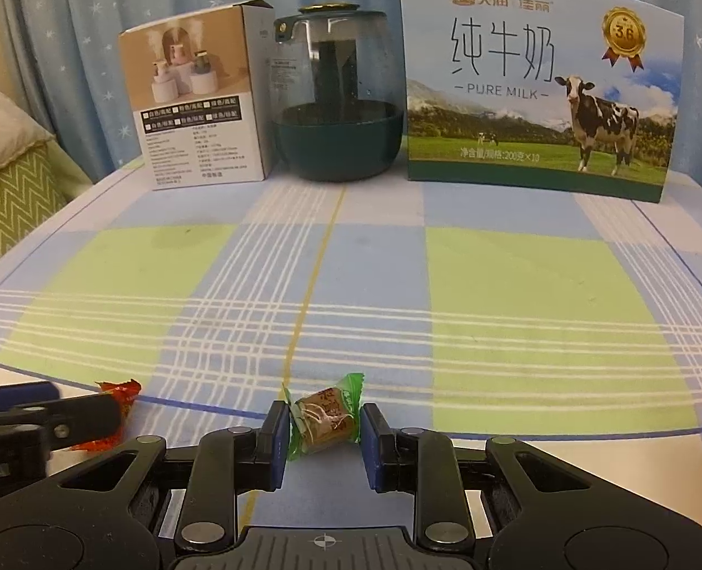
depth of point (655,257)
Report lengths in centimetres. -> 26.4
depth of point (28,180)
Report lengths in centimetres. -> 80.6
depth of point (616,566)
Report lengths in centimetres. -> 4.1
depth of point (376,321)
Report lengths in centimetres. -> 22.7
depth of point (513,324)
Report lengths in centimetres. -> 21.8
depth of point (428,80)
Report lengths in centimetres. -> 32.2
